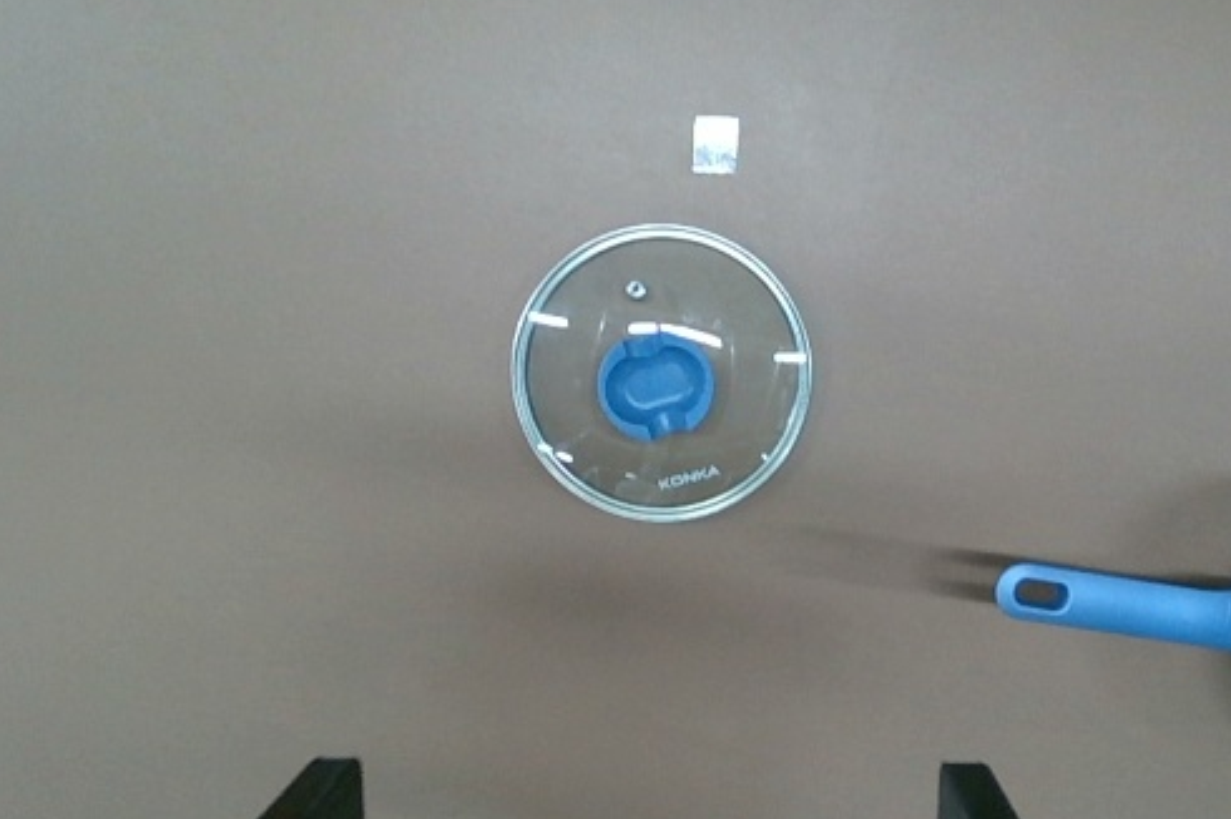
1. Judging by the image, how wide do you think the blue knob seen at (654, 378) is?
6.2 centimeters.
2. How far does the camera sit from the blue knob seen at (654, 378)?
52.2 centimeters.
